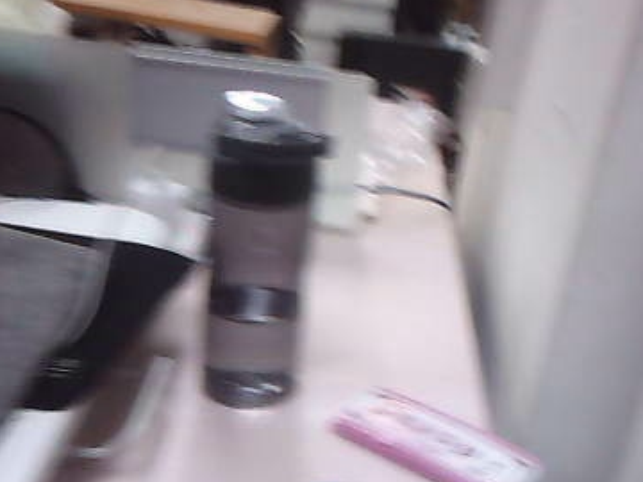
Q: Judge whether the surface at (31, 343) lies more than 100cm away from the camera.
A: No
Q: Tell me how far into the scene the surface at (11, 175) sits, measured from the camera. [cm]
A: About 77.9cm
Q: Distance between the surface at (479, 197) and the surface at (622, 52) please
[cm]
A: About 40.2cm
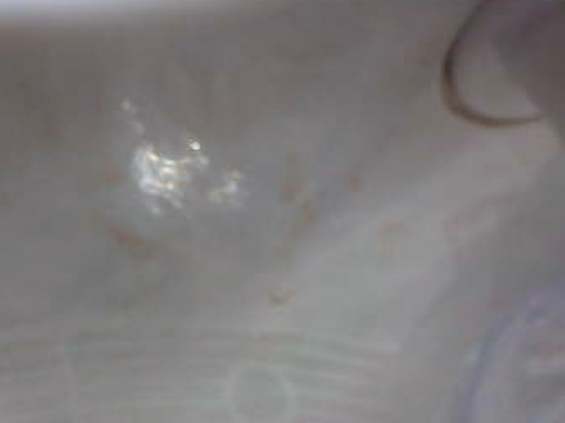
Q: Judge whether the surface at (389, 87) lies more than 8cm away from the camera.
A: Yes
Q: Tell me how far into the scene the surface at (358, 175) sits, measured from the camera. [cm]
A: About 11.9cm
Q: Distance between the surface at (331, 321) and the surface at (389, 87) please
[cm]
A: About 6.2cm
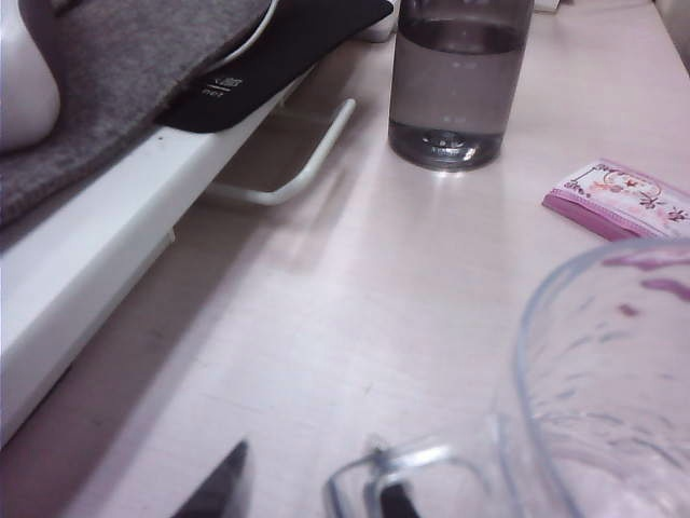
Q: Judge whether the surface at (120, 30) lies more than 54cm away from the camera.
A: No
Q: Tell me how far into the scene the surface at (78, 327) sits, measured from the camera. [cm]
A: About 14.2cm
Q: Distance between the surface at (239, 48) and the surface at (538, 445) please
[cm]
A: About 22.2cm
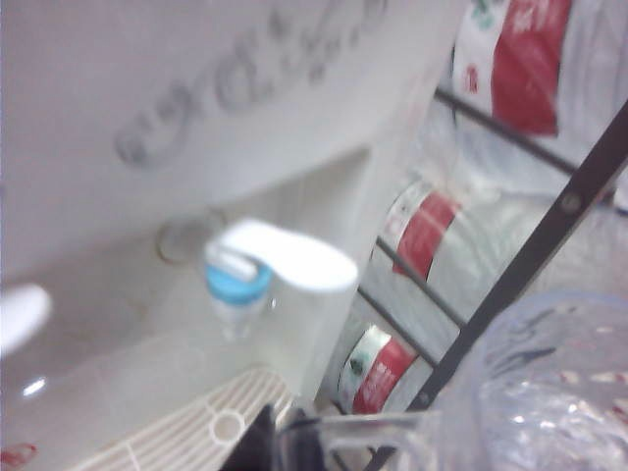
Q: Judge whether the surface at (430, 228) lies more than 110cm away from the camera.
A: No
Q: Tell me how far into the scene the surface at (429, 223) sits, measured from the camera. [cm]
A: About 54.3cm
Q: Distance between the surface at (218, 161) and the surface at (70, 431) please
[cm]
A: About 20.9cm
